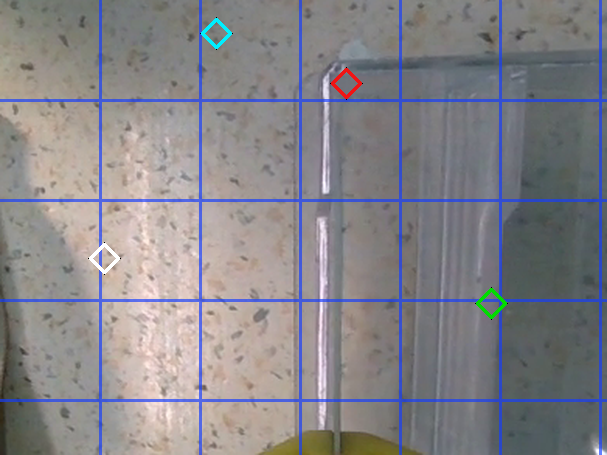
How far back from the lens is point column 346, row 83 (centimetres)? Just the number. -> 15.2
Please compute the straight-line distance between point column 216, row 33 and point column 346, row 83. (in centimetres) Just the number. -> 3.7
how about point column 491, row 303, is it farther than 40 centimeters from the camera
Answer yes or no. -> No.
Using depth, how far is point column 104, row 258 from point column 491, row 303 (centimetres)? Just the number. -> 10.9
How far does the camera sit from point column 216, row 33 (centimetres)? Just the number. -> 16.0
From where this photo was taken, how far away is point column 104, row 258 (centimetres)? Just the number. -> 17.9
